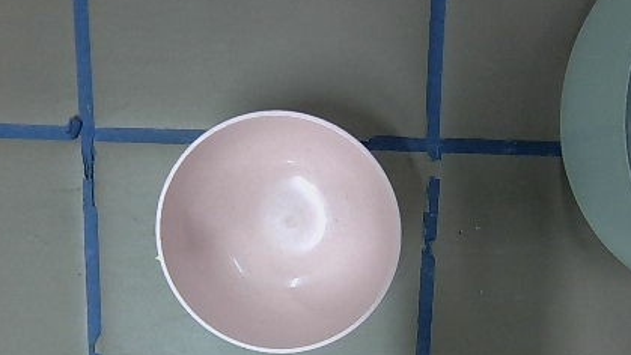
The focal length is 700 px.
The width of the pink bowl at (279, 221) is 0.148 m.
